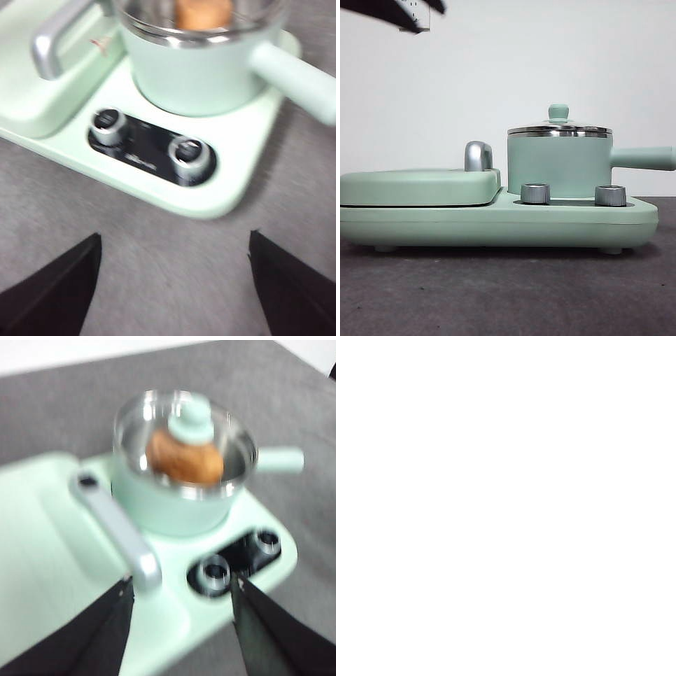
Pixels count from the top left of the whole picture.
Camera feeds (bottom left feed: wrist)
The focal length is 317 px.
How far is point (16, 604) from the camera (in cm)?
25.9
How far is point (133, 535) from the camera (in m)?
0.274
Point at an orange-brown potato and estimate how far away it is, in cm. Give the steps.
Location: (185, 457)
Opposite edges: (146, 449), (223, 470)
Apparent span = √((223 − 146)² + (470 − 449)²) = 80 px
True span ≈ 9.0 cm
Distance from the camera = focal length × true span ÷ apparent span = 317 × 9.0 ÷ 80 = 35.7 cm
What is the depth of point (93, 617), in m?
0.089
